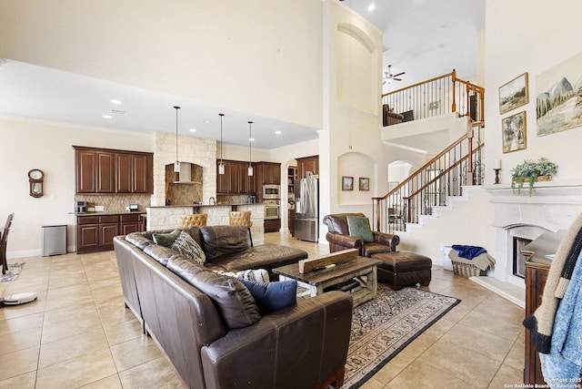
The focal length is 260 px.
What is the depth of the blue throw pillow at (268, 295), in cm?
156.0
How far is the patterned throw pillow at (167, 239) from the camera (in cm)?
303.5
